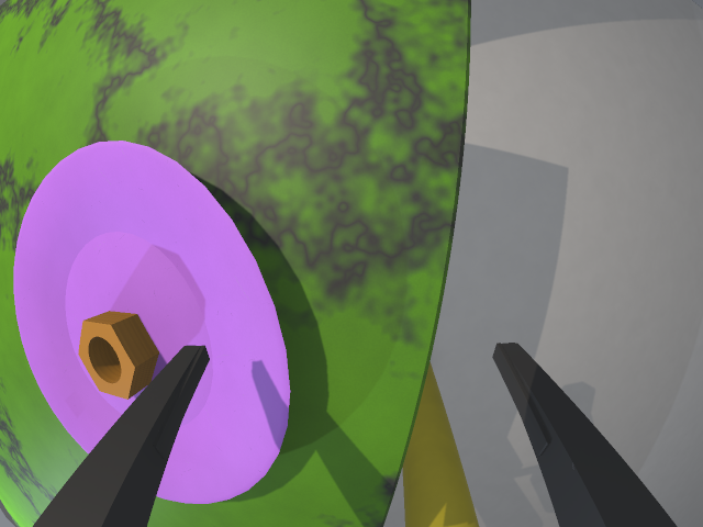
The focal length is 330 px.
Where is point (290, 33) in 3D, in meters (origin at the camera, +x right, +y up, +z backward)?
(-0.027, 0.102, -0.120)

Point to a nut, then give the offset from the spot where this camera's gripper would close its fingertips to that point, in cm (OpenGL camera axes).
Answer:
(129, 350), offset (-10.1, -1.0, -2.2)

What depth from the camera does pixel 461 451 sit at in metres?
0.87

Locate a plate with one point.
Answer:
(181, 293)

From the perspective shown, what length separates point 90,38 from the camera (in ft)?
0.42

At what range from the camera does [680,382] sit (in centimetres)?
76.5

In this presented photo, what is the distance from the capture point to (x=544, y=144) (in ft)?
2.41

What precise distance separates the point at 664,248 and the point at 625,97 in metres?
0.49

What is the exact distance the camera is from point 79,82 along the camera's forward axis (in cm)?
13.2

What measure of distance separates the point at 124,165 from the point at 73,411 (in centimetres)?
16.3

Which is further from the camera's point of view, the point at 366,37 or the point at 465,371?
the point at 465,371

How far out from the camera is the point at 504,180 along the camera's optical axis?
2.494 feet

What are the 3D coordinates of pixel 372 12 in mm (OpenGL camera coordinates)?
(9, 110, -116)

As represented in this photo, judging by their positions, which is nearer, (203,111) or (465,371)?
(203,111)

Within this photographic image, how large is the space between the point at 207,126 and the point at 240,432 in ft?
0.46

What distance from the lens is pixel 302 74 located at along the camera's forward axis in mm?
123

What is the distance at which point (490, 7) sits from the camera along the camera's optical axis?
69.1cm

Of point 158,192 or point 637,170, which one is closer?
point 158,192

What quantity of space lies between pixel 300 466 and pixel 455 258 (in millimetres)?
720
